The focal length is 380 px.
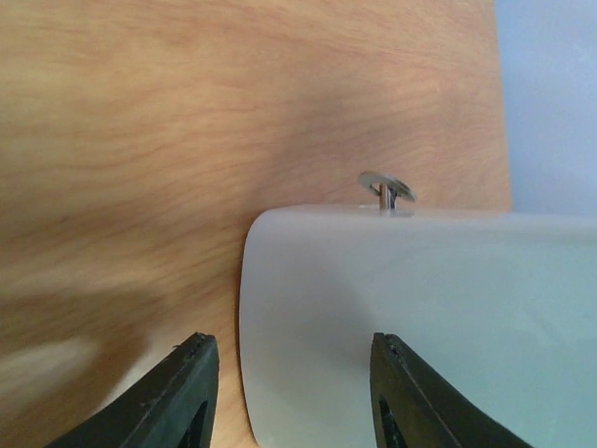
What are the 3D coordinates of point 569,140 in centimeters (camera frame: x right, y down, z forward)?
(36.7, -11.3, 52.1)

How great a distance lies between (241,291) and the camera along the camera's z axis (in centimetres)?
12.5

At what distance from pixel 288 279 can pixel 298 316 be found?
0.037 ft

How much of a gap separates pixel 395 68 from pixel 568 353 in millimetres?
195

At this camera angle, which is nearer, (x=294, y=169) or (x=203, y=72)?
(x=203, y=72)

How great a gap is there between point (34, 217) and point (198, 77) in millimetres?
63

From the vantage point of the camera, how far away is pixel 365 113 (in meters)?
0.20

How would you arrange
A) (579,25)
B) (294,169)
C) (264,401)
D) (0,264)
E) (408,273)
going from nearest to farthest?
1. (0,264)
2. (408,273)
3. (264,401)
4. (294,169)
5. (579,25)

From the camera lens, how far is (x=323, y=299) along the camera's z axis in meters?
0.11

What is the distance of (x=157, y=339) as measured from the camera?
0.10m

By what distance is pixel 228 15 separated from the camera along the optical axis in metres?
0.13

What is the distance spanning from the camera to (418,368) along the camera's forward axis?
0.07 m

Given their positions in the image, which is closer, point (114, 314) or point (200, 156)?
point (114, 314)

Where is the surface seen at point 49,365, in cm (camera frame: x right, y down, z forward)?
(-5.5, 3.1, 8.3)

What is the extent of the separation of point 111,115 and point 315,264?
0.07m

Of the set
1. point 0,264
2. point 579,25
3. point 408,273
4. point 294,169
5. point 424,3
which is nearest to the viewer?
point 0,264

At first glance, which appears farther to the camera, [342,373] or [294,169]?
[294,169]

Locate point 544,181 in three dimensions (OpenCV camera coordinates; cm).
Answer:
(35.0, -6.0, 54.7)

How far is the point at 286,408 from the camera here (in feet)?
0.40

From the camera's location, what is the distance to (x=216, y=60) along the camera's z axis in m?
0.12

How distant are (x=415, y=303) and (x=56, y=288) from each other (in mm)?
87

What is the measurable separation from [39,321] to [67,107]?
1.92 inches

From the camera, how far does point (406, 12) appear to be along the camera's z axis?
0.842ft
